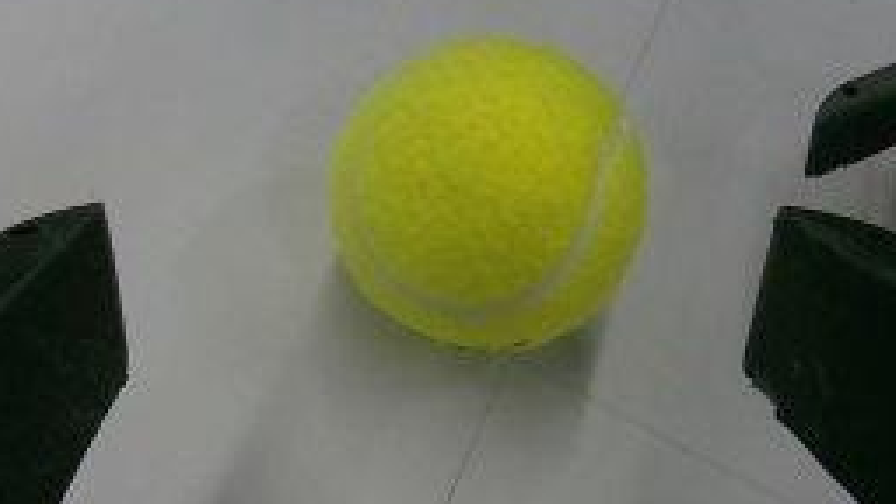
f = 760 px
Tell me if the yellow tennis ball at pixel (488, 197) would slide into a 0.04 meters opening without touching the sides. No
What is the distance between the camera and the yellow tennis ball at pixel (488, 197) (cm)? About 13.5 centimeters from the camera.
